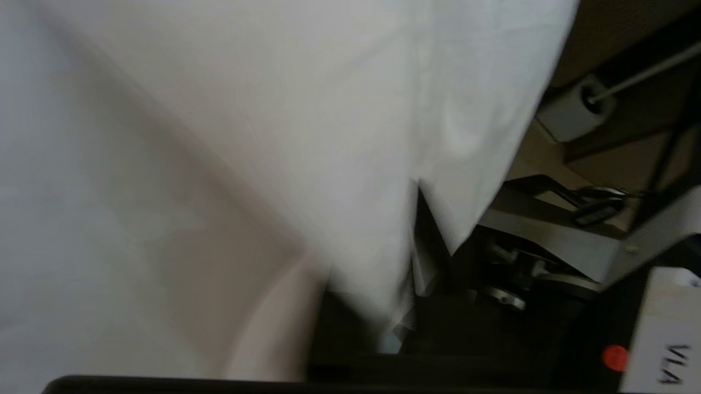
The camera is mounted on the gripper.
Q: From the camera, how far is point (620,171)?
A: 104.0 centimeters
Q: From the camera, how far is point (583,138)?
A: 110.0 centimeters
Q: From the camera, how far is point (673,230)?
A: 34.7 centimeters
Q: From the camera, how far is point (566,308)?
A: 44.3 centimeters
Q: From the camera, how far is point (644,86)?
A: 96.4 centimeters
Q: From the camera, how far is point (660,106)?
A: 93.3 centimeters
